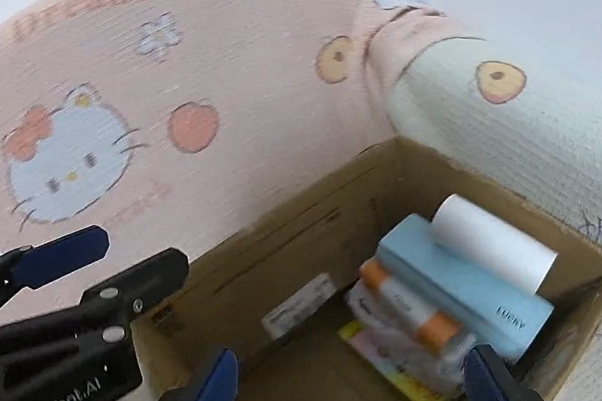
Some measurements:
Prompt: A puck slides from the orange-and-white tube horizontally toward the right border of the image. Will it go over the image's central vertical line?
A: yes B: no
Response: B: no

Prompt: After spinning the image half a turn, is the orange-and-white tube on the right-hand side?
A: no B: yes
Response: A: no

